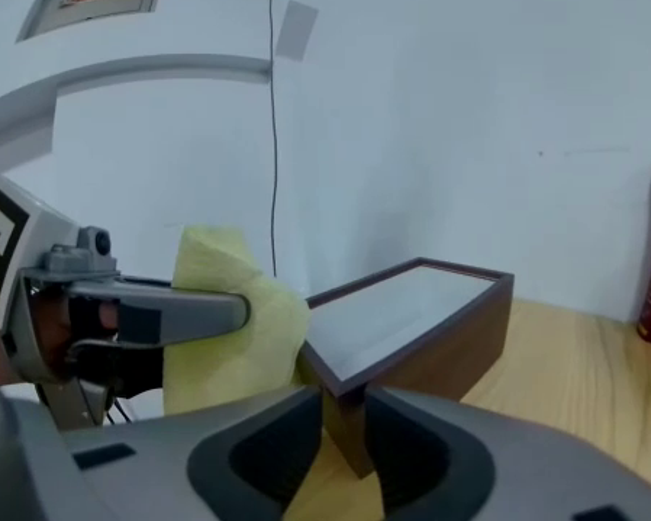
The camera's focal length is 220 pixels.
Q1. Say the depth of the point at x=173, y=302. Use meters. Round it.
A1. 0.10 m.

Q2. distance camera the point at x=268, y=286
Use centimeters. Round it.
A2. 15 cm.

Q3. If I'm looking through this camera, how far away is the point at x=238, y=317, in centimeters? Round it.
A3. 13 cm.

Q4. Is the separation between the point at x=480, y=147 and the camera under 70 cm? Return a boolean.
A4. True

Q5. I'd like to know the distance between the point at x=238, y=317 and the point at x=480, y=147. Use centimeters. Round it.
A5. 42 cm.

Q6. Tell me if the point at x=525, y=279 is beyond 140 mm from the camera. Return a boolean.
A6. True

